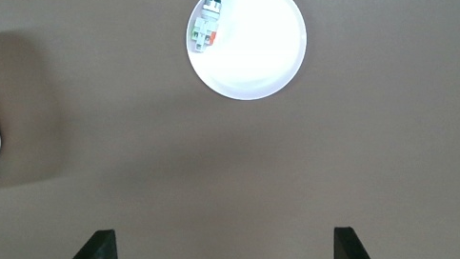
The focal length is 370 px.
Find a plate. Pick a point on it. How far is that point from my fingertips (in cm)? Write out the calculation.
Where the fingertips would meet: pixel (225, 235), depth ≈ 16.4 cm
Plate: pixel (254, 56), depth ≈ 58.4 cm
Forward = object depth − fingertip depth = 58.4 − 16.4 = 42.0 cm
Right of the fingertips ≈ 1.8 cm
Down from the fingertips ≈ -13.1 cm
Total distance = √(forward² + right² + down²) = √(42.0² + 1.8² + (-13.1)²) = 44.0 cm
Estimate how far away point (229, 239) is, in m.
0.641
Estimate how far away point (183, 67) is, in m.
0.593
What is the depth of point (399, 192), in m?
0.614
